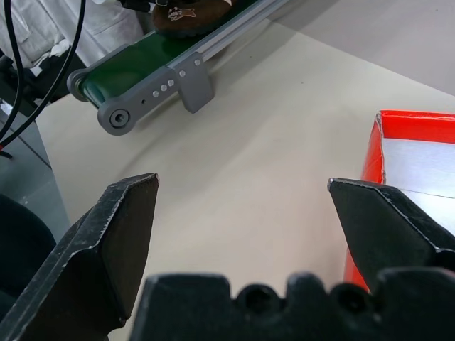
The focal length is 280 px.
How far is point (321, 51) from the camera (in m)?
0.323
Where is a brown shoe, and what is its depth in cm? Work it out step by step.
Pixel: (183, 18)
Endpoints: (152, 19), (223, 19)
Span in pixels = 223 - 152 = 71 px
Real span: about 8.2 cm
Depth = focal length * real span / span in pixels = 280 * 8.2 / 71 = 32.3 cm
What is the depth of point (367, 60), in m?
0.297
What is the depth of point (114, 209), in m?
0.067
